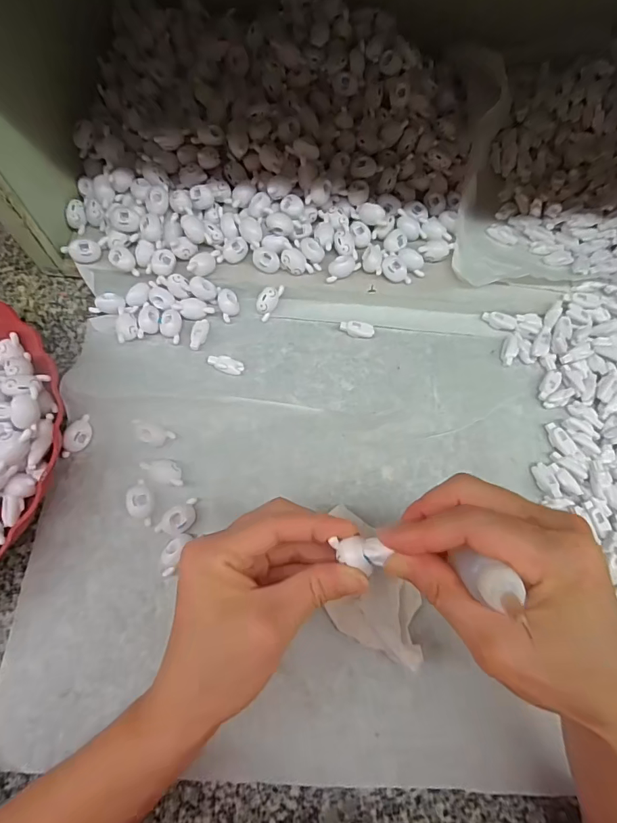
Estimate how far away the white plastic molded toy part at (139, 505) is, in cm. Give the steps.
Edge pixels: (142, 479), (137, 519)
Real size ≈ 2.9 cm
Apparent size = √((142 - 137)² + (519 - 479)²) = 40 px
Focal length ≈ 410 px
Depth = focal length · real size / apparent size = 410 · 2.9 / 40 = 29.7 cm
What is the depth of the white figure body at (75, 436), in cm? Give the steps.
Edge pixels: (88, 415), (64, 457)
Real size ≈ 3.7 cm
Apparent size = √((88 - 64)² + (457 - 415)²) = 48 px
Depth = focal length · real size / apparent size = 410 · 3.7 / 48 = 31.6 cm
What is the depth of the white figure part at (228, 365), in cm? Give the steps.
Edge pixels: (208, 356), (243, 372)
Real size ≈ 3.2 cm
Apparent size = √((243 - 208)² + (372 - 356)²) = 38 px
Depth = focal length · real size / apparent size = 410 · 3.2 / 38 = 34.5 cm
